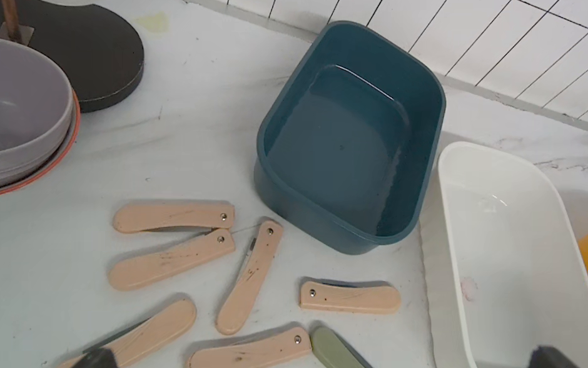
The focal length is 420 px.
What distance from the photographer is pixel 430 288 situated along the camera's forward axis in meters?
0.419

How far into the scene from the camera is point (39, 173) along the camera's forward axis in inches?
12.18

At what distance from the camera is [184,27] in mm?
471

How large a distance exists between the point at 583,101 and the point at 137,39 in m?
0.671

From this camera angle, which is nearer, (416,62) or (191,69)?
(191,69)

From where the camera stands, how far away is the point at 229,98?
45.0 centimetres

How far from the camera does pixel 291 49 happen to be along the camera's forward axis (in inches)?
20.18

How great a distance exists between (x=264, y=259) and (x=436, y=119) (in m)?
0.237

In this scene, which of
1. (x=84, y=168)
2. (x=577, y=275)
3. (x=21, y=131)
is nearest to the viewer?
(x=21, y=131)

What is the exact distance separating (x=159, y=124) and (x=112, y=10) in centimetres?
14.7

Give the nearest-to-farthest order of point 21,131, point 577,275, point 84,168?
point 21,131, point 84,168, point 577,275

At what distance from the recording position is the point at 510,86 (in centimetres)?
63.8

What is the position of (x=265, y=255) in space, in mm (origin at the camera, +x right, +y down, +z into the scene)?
(-23, 56, 382)

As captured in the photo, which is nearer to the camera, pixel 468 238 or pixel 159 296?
pixel 159 296

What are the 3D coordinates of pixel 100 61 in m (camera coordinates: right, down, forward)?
(-0.182, -0.110, 0.395)

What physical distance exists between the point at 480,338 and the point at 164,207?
0.325 m

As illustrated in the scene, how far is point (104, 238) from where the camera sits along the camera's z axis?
0.352 meters

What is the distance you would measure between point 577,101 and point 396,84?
14.57 inches

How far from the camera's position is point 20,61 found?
32.1cm

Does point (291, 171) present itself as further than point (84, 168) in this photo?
Yes

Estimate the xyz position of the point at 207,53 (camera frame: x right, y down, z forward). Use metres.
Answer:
(-0.096, -0.139, 0.465)

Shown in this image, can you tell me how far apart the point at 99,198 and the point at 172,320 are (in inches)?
4.47

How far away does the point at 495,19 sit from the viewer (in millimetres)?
538
